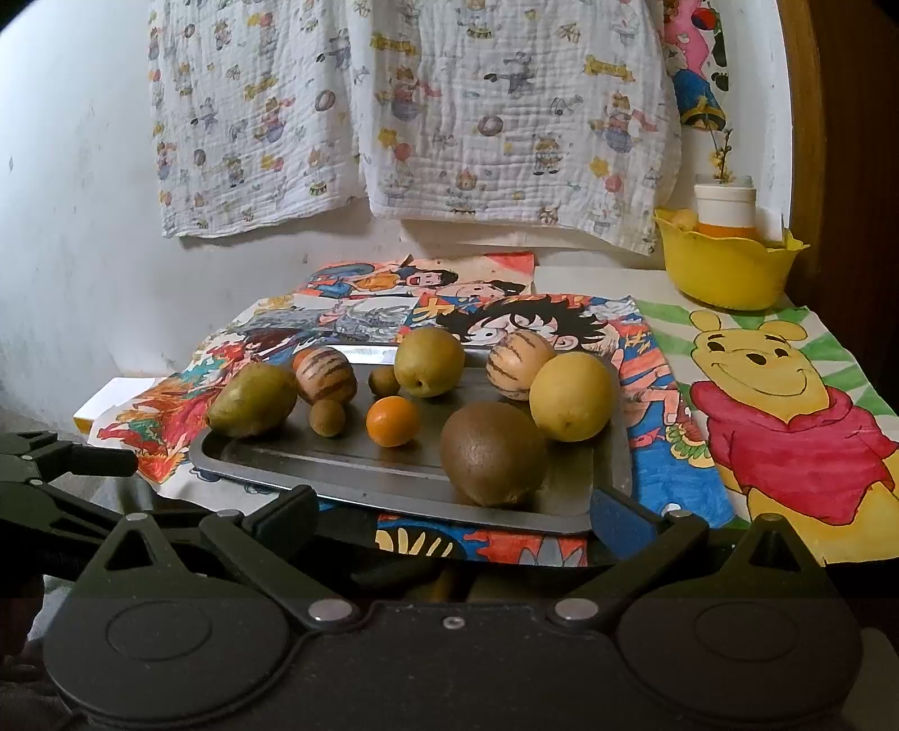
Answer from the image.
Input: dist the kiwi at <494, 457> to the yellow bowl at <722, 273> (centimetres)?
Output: 38.3 centimetres.
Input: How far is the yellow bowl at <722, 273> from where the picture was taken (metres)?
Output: 0.398 metres.
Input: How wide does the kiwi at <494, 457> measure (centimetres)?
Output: 5.6 centimetres.
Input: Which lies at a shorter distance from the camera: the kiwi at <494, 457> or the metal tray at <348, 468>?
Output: The kiwi.
